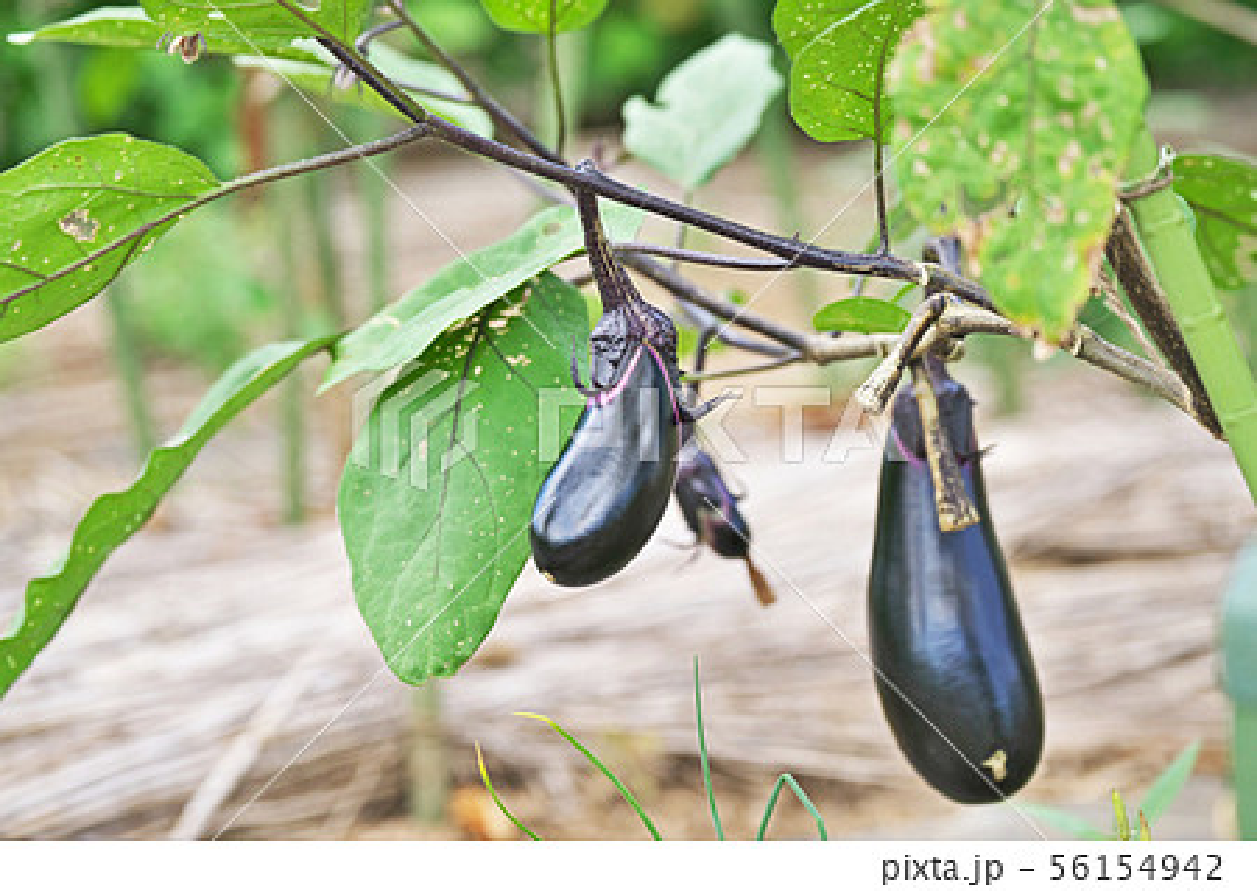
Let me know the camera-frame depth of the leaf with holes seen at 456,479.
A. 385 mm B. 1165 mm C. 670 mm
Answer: C. 670 mm
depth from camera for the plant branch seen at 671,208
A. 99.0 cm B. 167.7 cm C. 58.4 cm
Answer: C. 58.4 cm
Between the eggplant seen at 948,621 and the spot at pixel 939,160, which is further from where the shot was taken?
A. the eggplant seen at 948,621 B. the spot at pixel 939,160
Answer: A. the eggplant seen at 948,621
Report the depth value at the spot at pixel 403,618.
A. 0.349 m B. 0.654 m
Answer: B. 0.654 m
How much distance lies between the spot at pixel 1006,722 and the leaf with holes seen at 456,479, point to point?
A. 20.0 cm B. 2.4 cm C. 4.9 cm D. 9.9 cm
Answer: A. 20.0 cm
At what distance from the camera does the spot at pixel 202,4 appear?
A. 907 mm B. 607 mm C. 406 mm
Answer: B. 607 mm
